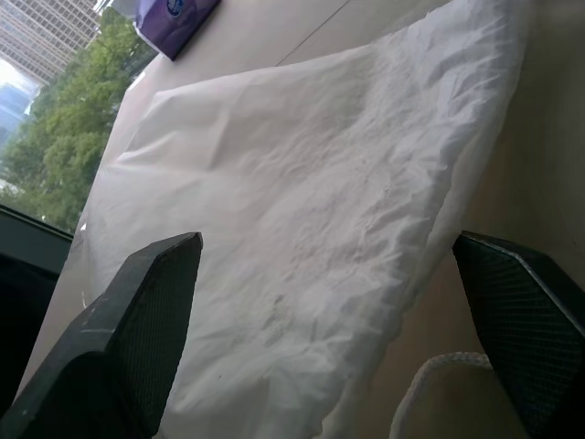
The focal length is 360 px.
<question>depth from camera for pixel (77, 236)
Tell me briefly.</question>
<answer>Looks like 42.3cm.</answer>
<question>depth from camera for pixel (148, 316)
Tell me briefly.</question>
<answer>Depth: 6.6cm.</answer>
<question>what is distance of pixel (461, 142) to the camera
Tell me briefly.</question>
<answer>It's 10.4cm away.</answer>
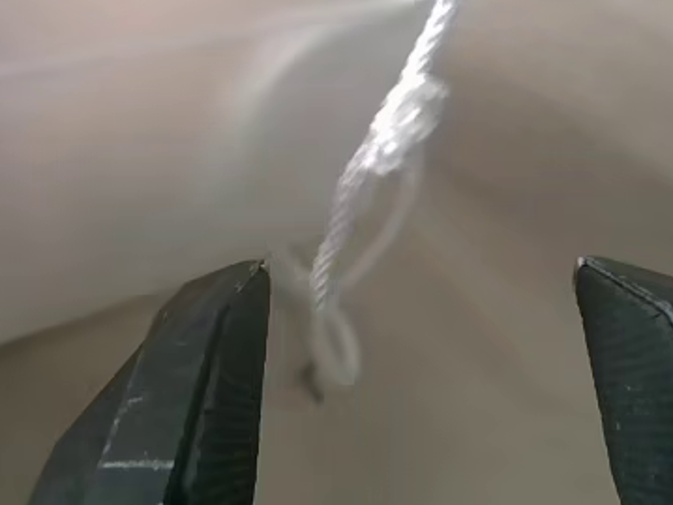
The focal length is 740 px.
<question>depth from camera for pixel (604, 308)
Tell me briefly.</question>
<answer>Looks like 9.2cm.</answer>
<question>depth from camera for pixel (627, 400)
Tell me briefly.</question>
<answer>Depth: 8.3cm.</answer>
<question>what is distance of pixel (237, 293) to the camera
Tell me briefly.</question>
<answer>It's 8.2cm away.</answer>
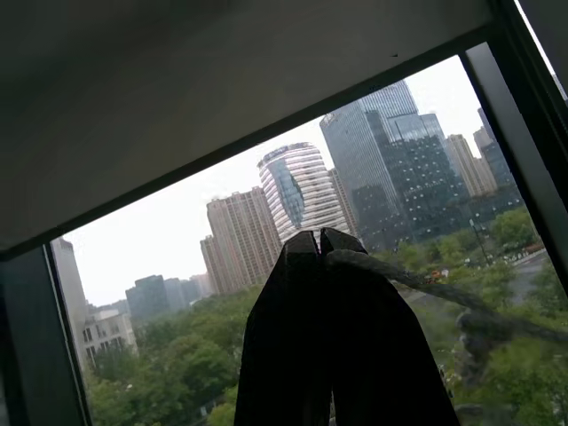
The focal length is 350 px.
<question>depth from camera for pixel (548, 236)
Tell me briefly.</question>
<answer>Looks like 100.3cm.</answer>
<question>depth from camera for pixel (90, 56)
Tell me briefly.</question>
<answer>Depth: 78.8cm.</answer>
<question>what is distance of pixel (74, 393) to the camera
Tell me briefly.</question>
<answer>It's 109.0cm away.</answer>
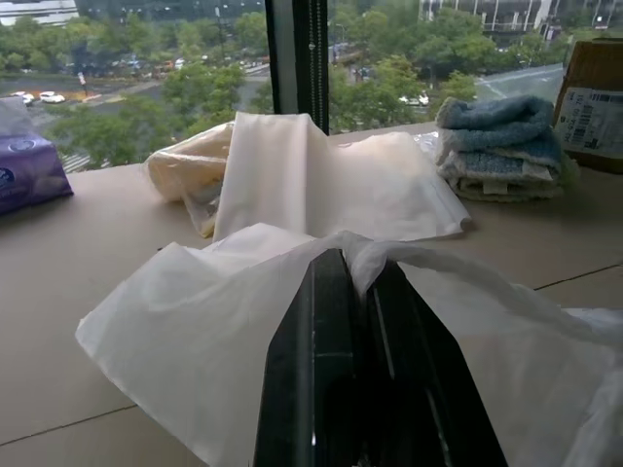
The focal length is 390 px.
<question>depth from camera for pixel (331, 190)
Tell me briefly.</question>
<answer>Looks like 39.0cm.</answer>
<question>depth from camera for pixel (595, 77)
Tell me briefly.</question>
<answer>Depth: 42.4cm.</answer>
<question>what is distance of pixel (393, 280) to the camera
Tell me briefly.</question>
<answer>It's 7.5cm away.</answer>
